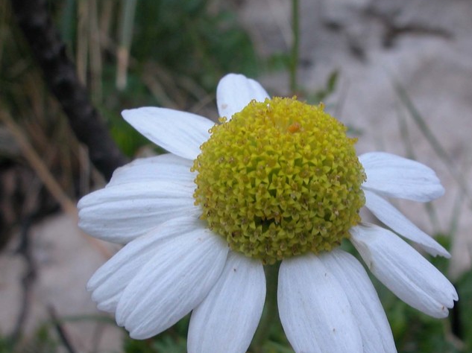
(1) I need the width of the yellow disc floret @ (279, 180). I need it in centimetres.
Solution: 1.6
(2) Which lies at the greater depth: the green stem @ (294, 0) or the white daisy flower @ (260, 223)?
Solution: green stem
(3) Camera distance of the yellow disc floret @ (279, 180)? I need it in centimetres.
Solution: 10.1
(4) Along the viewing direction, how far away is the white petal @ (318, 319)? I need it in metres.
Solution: 0.097
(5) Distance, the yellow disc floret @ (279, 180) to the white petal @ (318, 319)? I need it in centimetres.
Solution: 1.3
